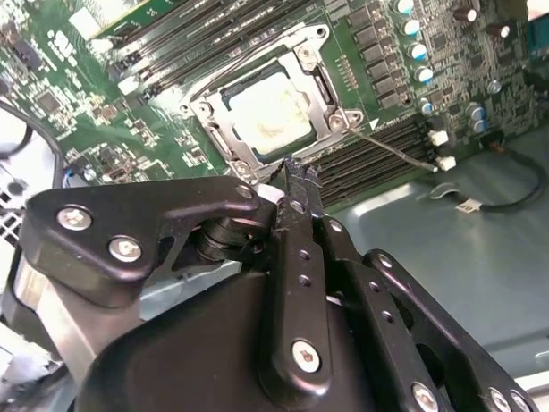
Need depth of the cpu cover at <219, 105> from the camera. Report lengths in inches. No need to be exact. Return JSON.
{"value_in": 8}
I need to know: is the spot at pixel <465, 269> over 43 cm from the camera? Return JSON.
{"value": false}
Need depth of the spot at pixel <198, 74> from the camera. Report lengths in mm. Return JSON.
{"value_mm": 209}
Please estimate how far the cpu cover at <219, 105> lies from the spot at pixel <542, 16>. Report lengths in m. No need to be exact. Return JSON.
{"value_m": 0.18}
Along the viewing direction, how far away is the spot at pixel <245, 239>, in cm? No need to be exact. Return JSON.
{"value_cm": 11}
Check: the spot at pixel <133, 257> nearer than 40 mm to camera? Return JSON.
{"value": false}
